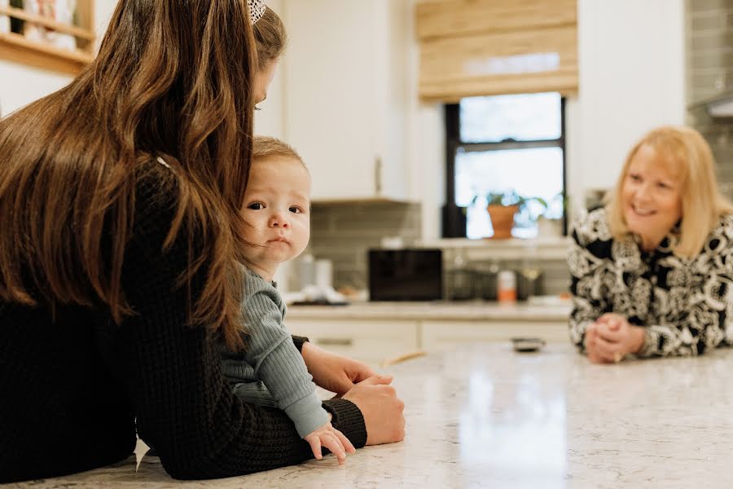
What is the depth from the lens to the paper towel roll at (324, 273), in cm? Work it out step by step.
Edges: (324, 258), (324, 288)
Physical span across the view ≈ 16.3 cm
Span in the image = 288 - 258 = 30 px
Focal length ≈ 810 px
Depth = focal length × physical span / span in the image = 810 × 16.3 / 30 = 440.1 cm
